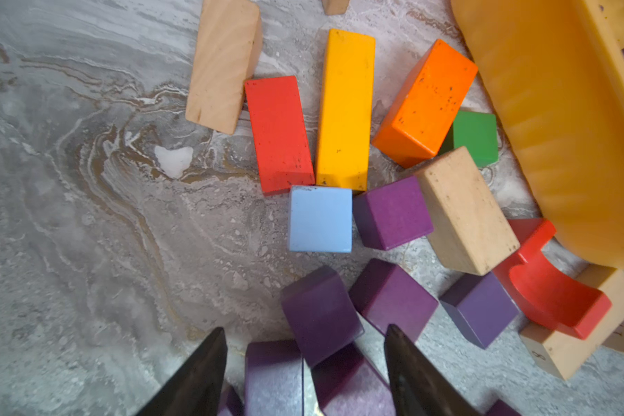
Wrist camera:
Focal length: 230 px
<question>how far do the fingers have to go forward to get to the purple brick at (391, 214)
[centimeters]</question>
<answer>4.0</answer>
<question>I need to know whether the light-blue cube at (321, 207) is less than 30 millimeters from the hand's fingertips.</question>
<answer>No.</answer>
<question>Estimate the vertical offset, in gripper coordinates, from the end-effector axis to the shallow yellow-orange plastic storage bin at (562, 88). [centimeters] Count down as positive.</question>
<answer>-8.3</answer>
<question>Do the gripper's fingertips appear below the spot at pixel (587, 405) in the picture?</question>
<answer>No.</answer>
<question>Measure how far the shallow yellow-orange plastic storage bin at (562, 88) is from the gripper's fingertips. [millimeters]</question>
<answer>168</answer>
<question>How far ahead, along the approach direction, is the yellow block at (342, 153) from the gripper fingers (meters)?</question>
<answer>0.068</answer>
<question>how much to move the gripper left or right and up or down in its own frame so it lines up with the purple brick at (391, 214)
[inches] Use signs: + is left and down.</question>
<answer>-1.7, -1.2</answer>
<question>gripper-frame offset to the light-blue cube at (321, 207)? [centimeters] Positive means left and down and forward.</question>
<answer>-0.7, -3.6, 3.8</answer>
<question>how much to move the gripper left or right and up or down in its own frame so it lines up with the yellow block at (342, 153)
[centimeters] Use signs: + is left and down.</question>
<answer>-2.0, -5.2</answer>
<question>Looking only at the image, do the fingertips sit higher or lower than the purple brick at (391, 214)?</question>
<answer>Lower.</answer>
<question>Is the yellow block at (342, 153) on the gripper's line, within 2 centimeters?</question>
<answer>No.</answer>
